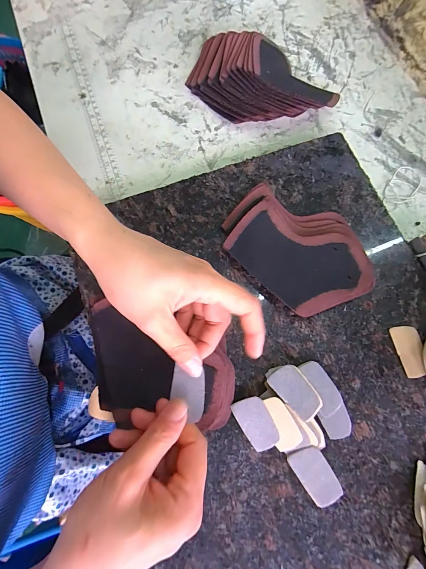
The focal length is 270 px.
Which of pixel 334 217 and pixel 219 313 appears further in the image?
pixel 334 217

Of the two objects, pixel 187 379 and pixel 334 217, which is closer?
pixel 187 379

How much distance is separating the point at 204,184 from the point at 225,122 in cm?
11.7

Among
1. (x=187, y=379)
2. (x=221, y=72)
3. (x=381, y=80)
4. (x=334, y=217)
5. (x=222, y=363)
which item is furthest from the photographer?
(x=381, y=80)

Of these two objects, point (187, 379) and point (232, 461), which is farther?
point (232, 461)

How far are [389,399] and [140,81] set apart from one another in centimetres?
50.4

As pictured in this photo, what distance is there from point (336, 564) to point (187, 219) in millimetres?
349

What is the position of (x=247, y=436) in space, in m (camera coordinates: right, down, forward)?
(0.032, 0.142, 0.254)

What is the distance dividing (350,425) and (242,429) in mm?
102

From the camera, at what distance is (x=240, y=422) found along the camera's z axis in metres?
0.25

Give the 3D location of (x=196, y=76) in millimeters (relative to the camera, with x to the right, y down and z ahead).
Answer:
(-23, -287, 377)

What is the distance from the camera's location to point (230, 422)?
0.849 feet

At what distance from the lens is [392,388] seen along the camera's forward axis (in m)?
0.27

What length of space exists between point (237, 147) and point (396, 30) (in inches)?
12.61

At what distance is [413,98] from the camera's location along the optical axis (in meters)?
0.39

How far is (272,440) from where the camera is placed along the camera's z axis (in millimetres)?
252

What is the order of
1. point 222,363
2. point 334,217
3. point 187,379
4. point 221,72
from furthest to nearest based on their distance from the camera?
point 221,72 > point 334,217 > point 222,363 > point 187,379

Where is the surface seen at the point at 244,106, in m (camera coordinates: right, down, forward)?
(0.041, -0.234, 0.357)

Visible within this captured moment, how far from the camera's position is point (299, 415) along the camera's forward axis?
0.821 feet

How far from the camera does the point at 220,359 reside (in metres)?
0.25

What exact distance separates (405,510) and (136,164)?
0.46m

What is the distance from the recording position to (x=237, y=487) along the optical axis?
0.24 meters

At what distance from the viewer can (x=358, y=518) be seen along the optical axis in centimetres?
24.1
